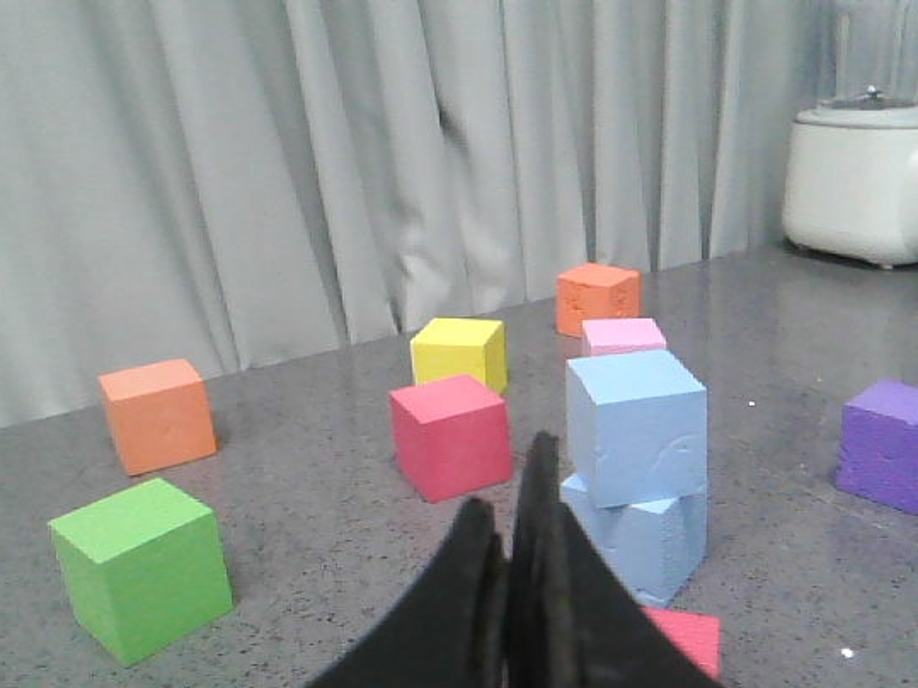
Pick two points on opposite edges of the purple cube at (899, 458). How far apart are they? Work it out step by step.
Actual span ≈ 7.9 cm
Endpoints: (888, 504), (917, 386)
Span in pixels = √((917 − 888)² + (504 − 386)²) = 122 px
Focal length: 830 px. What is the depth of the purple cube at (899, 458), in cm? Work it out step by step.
Distance from the camera = focal length × actual span / span in pixels = 830 × 7.9 / 122 = 53.7 cm
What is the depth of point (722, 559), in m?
0.482
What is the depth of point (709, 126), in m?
1.040
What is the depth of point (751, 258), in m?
1.085
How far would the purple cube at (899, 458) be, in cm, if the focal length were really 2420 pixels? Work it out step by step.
Distance from the camera = focal length × actual span / span in pixels = 2420 × 7.9 / 122 = 156.7 cm
